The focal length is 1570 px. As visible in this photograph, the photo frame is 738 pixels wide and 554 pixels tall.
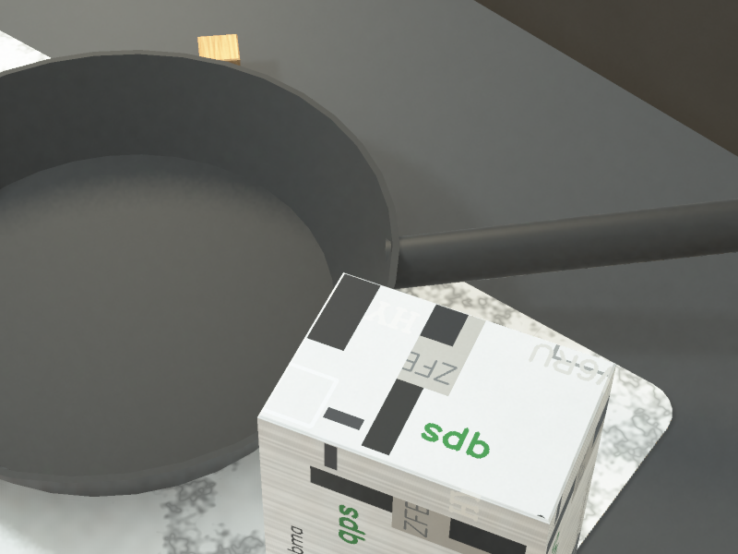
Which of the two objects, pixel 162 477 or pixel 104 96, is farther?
pixel 104 96

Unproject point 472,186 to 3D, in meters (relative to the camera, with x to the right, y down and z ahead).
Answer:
(0.049, -0.043, 0.738)

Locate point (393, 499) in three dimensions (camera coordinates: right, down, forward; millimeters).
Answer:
(7, 64, 453)

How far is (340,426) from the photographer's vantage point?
449 mm

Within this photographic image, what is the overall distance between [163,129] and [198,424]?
0.16m

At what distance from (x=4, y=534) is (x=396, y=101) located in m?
0.29

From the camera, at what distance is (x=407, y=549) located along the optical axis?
469 millimetres

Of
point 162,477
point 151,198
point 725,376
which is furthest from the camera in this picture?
point 151,198

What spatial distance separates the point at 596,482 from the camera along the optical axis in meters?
0.63

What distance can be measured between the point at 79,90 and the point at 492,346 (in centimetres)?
32.9

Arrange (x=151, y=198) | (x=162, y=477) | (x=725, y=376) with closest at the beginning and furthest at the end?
1. (x=162, y=477)
2. (x=725, y=376)
3. (x=151, y=198)

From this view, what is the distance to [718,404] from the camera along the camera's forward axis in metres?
0.66

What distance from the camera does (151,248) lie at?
0.70 meters

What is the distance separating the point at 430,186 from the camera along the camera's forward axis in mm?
737

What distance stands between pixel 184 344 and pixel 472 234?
13.0 cm

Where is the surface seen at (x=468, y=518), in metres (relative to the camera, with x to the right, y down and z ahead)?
(0.028, 0.068, 0.444)

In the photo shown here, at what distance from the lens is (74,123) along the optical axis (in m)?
0.73

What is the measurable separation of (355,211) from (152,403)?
4.81 inches

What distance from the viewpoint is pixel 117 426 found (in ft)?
2.09

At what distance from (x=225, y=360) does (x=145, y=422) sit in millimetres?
45

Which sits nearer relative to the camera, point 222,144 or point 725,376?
point 725,376

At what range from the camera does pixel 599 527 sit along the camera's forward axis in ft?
2.02

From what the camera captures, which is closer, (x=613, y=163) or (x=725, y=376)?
(x=725, y=376)
